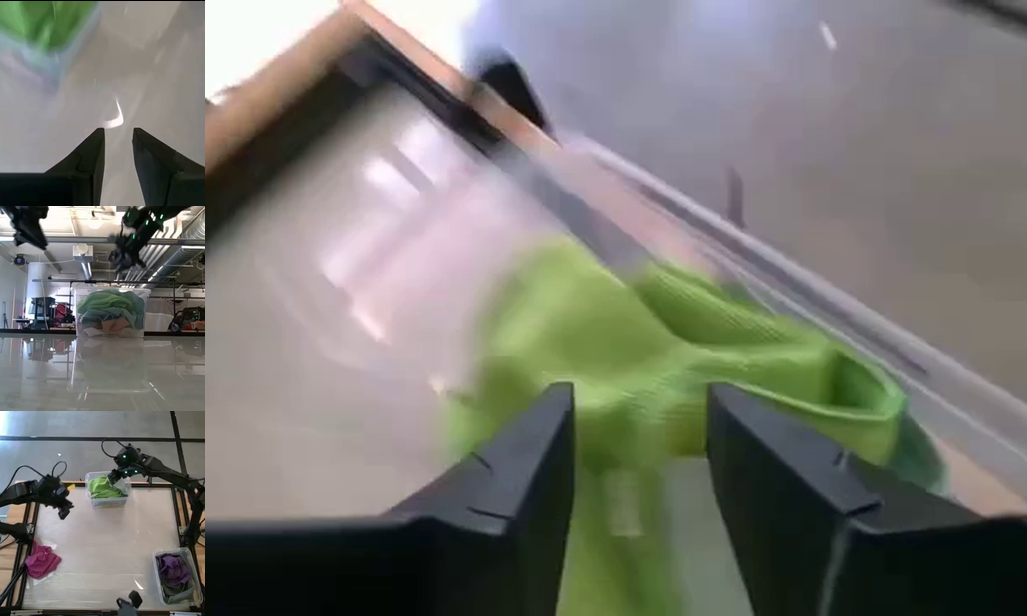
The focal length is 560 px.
In camera coordinates, pixel (x=857, y=364) has a depth of 18.7 cm.
Measured from the camera, pixel (x=508, y=72) sits behind pixel (x=798, y=577) by 39.0 cm.
The range from the camera to pixel (x=522, y=465) is 6.9 cm.
Of pixel (x=276, y=508) and pixel (x=1005, y=143), the one sitting further away is pixel (x=1005, y=143).
Measured point to point, pixel (x=276, y=508) and pixel (x=522, y=465) are 39.5 cm apart.
The z-distance from the camera to pixel (x=308, y=504) is 36.7 cm.
